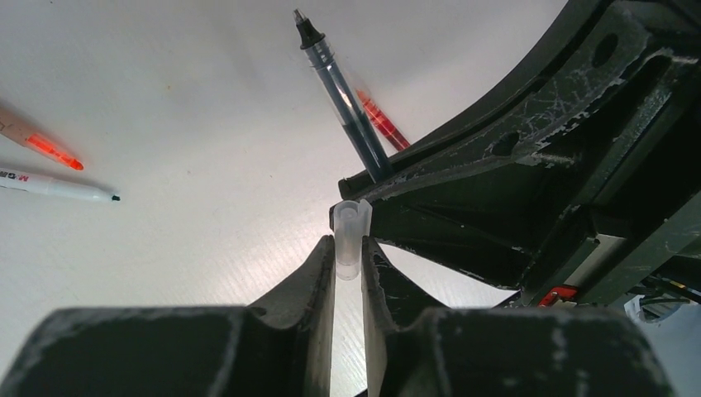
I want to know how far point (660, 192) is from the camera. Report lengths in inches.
3.5 inches
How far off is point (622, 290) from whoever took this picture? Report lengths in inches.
4.4 inches
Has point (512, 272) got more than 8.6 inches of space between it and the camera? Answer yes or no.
No
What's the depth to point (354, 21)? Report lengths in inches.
8.7 inches
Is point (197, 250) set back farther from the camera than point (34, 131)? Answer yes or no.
Yes
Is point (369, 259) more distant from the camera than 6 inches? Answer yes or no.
No
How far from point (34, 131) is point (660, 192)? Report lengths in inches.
10.4 inches
